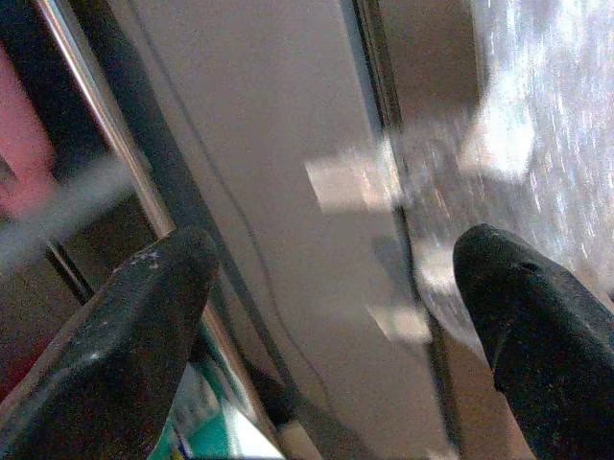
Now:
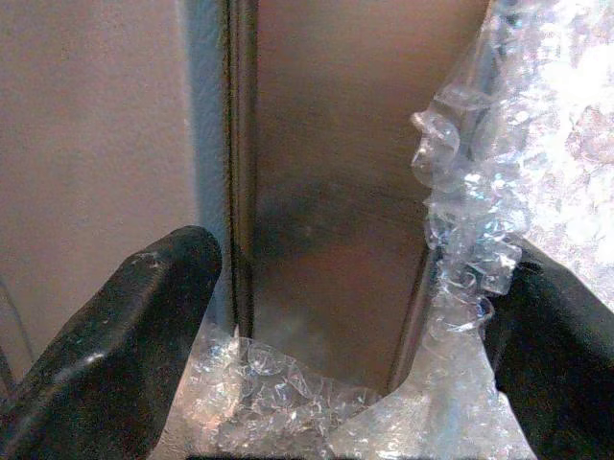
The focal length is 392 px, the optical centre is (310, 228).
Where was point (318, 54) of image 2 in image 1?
out of view
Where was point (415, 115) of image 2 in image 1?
out of view
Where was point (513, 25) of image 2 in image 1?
out of view
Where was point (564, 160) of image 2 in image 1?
out of view
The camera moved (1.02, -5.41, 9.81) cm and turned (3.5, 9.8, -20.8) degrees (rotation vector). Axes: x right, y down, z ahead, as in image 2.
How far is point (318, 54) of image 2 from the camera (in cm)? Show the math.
Same point in image 1: out of view, so can't triangulate
Depth by eye ~ 7.9 cm
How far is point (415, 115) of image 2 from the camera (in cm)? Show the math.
Same point in image 1: out of view, so can't triangulate
Depth by eye ~ 7.3 cm
